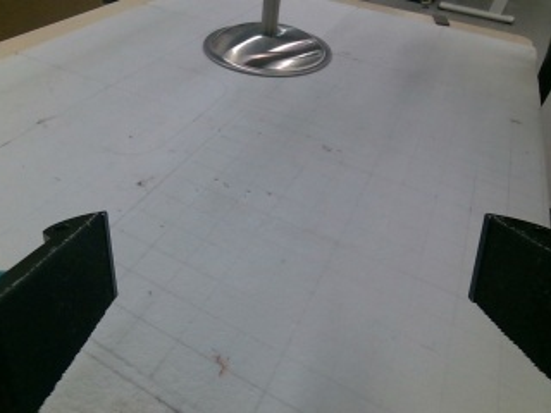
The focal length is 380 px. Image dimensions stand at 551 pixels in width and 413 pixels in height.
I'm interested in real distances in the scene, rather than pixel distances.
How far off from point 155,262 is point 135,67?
0.250 metres

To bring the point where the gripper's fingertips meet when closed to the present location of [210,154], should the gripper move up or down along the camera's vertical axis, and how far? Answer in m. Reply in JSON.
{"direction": "up", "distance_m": 0.047}

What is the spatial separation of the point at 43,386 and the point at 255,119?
11.09 inches

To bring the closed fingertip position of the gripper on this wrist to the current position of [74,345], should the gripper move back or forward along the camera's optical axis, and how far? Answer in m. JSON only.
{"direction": "back", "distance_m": 0.039}

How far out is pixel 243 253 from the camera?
0.220m

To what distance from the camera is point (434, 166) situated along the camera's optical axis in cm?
30.2

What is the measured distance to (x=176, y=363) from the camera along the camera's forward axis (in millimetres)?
170

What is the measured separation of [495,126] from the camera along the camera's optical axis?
35.6 cm

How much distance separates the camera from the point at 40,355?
64mm

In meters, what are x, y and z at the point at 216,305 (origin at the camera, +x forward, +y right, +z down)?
(0.194, -0.031, 0.052)

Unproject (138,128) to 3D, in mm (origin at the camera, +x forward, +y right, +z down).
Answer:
(299, -112, -64)

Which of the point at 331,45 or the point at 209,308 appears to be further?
the point at 331,45

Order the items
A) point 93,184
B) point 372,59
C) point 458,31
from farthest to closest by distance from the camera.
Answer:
point 458,31 → point 372,59 → point 93,184

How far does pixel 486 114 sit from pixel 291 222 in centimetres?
25.3

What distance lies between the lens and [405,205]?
265 mm

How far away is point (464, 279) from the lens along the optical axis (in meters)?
0.224

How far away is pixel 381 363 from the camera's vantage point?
0.182 m

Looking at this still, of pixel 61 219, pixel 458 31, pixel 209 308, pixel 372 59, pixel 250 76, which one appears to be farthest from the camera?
pixel 458 31

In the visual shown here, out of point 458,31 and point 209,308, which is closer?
point 209,308

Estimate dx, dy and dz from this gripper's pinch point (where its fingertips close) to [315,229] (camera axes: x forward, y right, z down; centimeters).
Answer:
(12.6, 2.2, 0.8)

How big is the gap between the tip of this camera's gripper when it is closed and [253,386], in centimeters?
9.2

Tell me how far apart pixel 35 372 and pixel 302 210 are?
7.85 inches

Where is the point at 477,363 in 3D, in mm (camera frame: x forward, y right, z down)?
(187, 99, 77)

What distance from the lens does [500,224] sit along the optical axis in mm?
77

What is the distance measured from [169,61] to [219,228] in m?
0.243

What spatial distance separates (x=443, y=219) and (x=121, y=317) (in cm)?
21.1

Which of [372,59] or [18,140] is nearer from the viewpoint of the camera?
[18,140]
